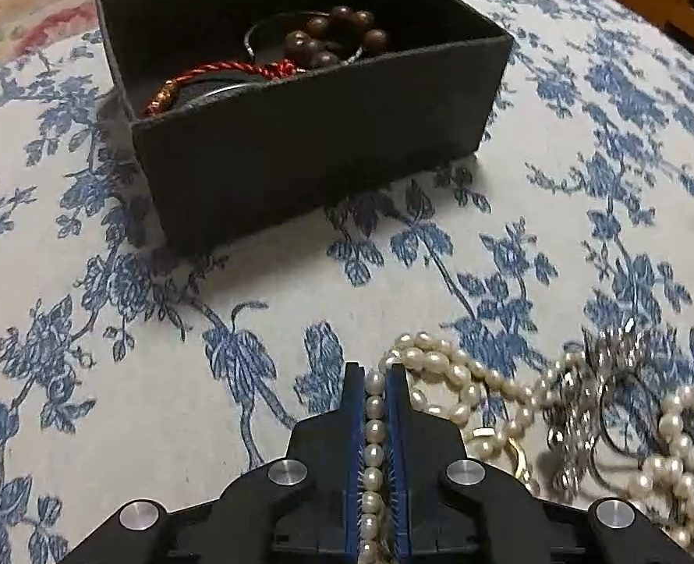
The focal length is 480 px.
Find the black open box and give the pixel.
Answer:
(314,135)

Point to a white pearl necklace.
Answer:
[373, 478]

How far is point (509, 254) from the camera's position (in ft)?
0.53

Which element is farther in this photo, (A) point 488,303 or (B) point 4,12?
(B) point 4,12

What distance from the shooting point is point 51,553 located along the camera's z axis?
3.78 inches

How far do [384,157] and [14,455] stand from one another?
0.507ft

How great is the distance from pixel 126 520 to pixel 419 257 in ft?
0.40

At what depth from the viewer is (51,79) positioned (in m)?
0.21

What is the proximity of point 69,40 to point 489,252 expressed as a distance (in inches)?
10.67

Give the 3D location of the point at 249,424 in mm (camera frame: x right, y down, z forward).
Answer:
(-26, 39, 124)

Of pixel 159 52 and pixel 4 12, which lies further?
pixel 4 12

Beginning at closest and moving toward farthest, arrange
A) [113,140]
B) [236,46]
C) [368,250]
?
[368,250] < [113,140] < [236,46]

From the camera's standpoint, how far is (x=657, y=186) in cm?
19.3

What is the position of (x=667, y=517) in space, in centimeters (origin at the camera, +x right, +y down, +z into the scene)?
(9.6, 7.4, 10.9)

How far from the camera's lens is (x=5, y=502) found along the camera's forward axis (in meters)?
0.10

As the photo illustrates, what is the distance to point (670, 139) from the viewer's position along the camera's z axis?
0.22 metres

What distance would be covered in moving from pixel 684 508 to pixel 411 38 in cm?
20.9

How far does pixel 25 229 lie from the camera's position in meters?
0.15

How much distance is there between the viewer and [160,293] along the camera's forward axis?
14.4 cm
